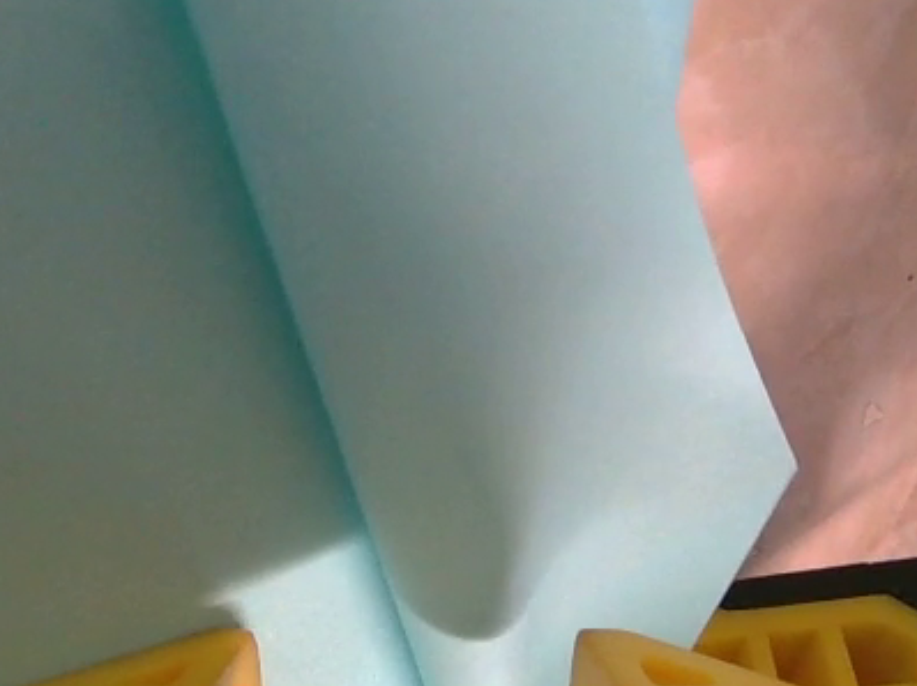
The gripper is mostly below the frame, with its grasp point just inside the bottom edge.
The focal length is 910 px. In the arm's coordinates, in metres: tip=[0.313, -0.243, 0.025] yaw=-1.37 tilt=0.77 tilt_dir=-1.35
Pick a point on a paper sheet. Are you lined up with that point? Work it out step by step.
Paper sheet: at (445, 44)
Where the gripper would land if lowered straight down: (337, 615)
Gap right in the picture ≈ 0.009 m
Gap up in the picture ≈ 0.061 m
Picture right, in the arm's axes = (cos(yaw), sin(yaw)) = (cos(-1.37), sin(-1.37)) = (0.199, -0.980)
Picture up, in the arm's axes = (-sin(yaw), cos(yaw)) = (0.980, 0.199)
Move = gap right × picture right + gap up × picture up = 0.009 × (0.199, -0.980) + 0.061 × (0.980, 0.199) = (0.062, 0.003) m
Target = tip + move = (0.313, -0.243) + (0.062, 0.003) = (0.375, -0.240) m
Length of the move = √(0.062² + 0.003²) = 0.062 m
Lined up (within 0.02 m)? 0.062 ≥ 0.02, so no
